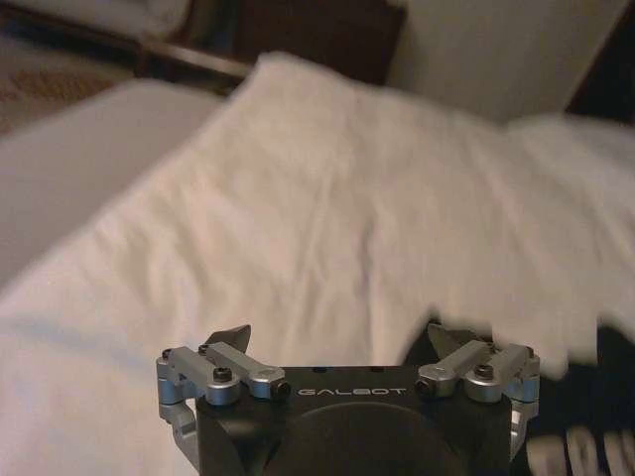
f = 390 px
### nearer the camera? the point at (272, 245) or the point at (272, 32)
the point at (272, 245)

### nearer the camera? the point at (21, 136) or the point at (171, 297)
the point at (171, 297)

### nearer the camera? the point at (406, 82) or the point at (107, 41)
the point at (107, 41)

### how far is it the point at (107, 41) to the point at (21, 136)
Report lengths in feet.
approx. 7.3 ft

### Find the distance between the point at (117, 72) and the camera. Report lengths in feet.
approx. 9.1 ft

